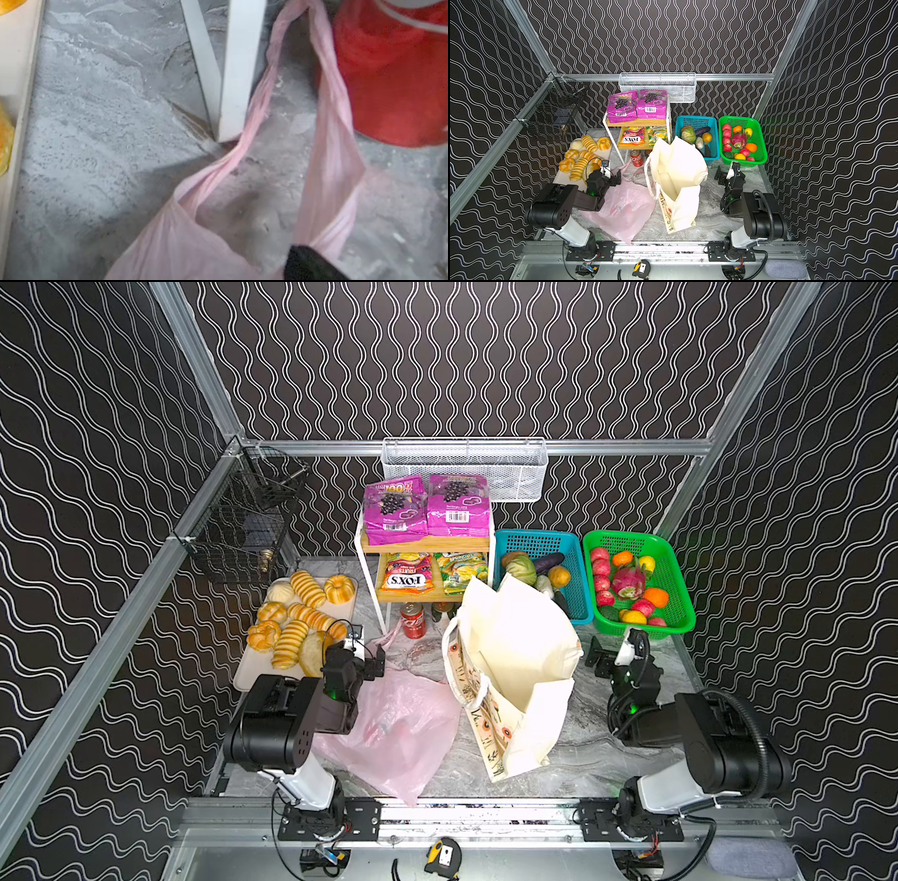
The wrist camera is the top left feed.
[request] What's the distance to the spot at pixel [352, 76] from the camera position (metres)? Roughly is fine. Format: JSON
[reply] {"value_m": 0.17}
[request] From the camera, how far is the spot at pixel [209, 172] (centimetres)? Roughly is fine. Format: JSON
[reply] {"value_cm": 17}
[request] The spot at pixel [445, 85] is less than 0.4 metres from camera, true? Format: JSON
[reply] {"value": true}
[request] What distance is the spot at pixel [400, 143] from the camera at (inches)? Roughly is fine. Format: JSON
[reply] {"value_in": 7}
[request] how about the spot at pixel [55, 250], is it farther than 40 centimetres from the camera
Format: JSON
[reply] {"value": false}
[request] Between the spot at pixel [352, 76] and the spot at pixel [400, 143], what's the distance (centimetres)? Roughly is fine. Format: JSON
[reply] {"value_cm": 4}
